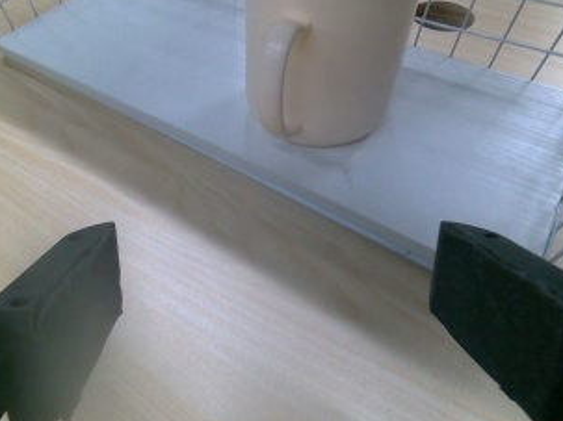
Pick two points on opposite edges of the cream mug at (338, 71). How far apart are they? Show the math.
Physical span ≈ 7.4 cm
Edge pixels: (246, 71), (396, 71)
Span in the image = 396 − 246 = 150 px
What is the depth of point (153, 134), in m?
0.264
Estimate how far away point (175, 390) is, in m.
0.170
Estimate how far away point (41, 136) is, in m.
0.270
